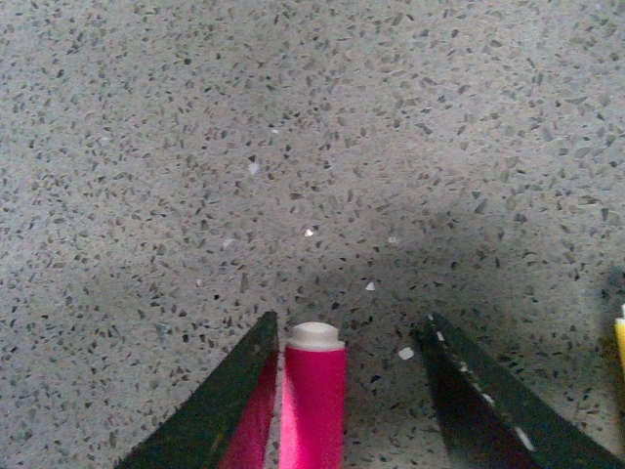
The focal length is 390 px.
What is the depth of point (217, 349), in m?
0.110
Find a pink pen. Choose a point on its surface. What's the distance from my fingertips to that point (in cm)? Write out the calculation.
Where the fingertips would meet: at (343, 326), depth ≈ 10.0 cm
Pink pen: at (315, 356), depth ≈ 9.4 cm
Ahead = object depth − fingertip depth = 9.4 − 10.0 = -0.6 cm
Right of the fingertips ≈ -0.7 cm
Down from the fingertips ≈ 0.6 cm
Straight-line distance = √(ahead² + right² + down²) = √((-0.6)² + (-0.7)² + 0.6²) = 1.1 cm
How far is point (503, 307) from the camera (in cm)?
9.9
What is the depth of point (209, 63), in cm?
12.4
